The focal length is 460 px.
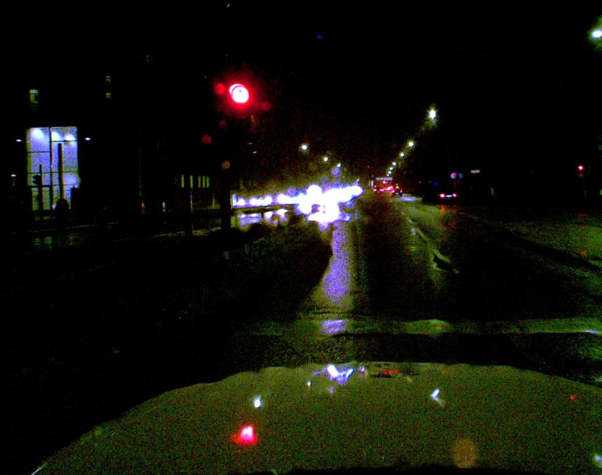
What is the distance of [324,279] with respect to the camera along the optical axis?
26.6 feet

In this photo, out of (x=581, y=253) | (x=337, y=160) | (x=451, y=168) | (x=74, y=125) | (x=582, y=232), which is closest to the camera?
(x=581, y=253)

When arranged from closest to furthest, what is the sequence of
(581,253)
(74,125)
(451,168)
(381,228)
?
(581,253)
(381,228)
(74,125)
(451,168)

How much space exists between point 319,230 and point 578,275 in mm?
8930

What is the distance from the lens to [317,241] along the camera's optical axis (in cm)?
1341

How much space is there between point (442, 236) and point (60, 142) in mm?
26213

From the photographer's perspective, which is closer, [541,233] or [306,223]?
[541,233]

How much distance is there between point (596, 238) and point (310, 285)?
29.8 feet

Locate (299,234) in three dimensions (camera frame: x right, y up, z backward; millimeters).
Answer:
(21, 91, -13601)

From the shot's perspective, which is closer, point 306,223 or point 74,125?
point 306,223

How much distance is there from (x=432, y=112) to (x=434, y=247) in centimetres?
4311

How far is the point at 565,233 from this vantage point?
1345 centimetres

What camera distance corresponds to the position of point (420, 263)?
9.35m

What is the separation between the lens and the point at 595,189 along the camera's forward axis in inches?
1671

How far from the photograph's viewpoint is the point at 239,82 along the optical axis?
29.1ft

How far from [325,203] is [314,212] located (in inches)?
1128

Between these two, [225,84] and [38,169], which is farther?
[38,169]

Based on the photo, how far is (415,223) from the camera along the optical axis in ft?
60.4

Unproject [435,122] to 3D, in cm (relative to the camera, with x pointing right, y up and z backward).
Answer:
(1708, 1426, -5546)

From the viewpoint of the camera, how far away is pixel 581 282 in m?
6.92

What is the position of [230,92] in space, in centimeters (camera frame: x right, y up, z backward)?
(-131, 273, -888)

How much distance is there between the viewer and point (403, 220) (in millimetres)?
20387

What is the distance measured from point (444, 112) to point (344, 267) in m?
51.4
